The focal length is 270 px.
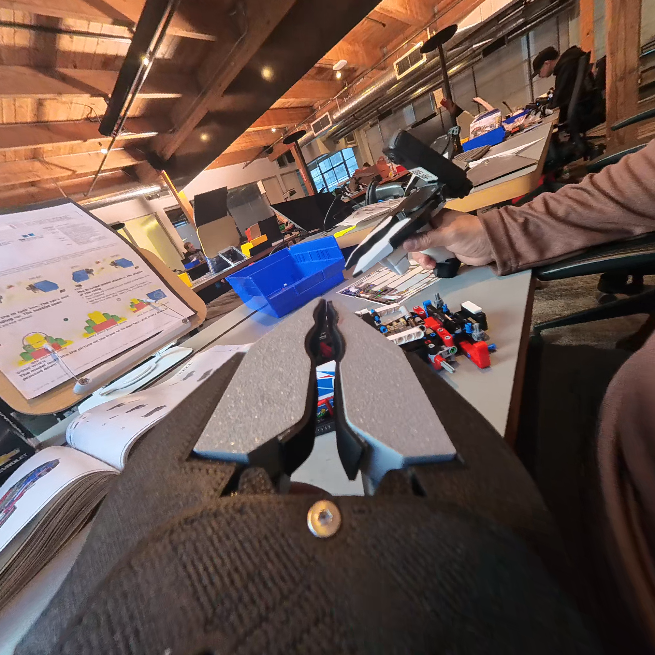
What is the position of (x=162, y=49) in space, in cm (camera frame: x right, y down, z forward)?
(-220.2, -370.6, 366.1)

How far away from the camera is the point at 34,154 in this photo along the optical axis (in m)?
4.71

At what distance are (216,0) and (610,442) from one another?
5422 millimetres

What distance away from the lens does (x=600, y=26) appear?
384.4 centimetres

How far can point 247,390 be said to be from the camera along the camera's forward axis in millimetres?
81

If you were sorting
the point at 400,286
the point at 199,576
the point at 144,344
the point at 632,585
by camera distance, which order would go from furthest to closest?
the point at 144,344 > the point at 400,286 > the point at 632,585 > the point at 199,576

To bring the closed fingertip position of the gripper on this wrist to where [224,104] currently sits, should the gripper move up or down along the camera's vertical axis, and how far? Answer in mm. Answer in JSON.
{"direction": "up", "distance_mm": 3716}

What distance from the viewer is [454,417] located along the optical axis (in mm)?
73

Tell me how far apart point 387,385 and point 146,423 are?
338mm

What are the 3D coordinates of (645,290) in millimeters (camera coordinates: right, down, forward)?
(995, -116, 859)

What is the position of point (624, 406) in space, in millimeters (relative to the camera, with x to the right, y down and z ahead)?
(196, 52, 181)

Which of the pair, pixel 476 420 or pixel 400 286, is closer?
pixel 476 420

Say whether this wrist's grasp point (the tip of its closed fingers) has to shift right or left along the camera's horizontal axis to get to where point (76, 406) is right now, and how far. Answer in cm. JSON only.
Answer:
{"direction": "left", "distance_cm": 73.7}

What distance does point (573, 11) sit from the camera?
455.7 cm

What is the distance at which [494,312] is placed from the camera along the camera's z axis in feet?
0.95

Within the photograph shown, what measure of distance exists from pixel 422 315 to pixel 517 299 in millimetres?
103

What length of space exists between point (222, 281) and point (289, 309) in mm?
1653

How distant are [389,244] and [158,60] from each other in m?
5.59

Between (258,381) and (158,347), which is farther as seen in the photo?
(158,347)

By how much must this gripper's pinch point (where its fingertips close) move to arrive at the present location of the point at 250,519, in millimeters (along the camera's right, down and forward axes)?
(-14, 50, -102)

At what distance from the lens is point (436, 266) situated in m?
0.41

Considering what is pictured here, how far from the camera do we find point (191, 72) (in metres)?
4.41

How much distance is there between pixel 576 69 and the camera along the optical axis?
2227 millimetres

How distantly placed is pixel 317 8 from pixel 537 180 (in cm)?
451.1

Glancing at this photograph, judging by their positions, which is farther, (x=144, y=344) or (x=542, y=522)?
(x=144, y=344)

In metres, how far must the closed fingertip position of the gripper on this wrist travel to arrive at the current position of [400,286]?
0.34

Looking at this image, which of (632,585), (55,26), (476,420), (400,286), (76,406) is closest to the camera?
(476,420)
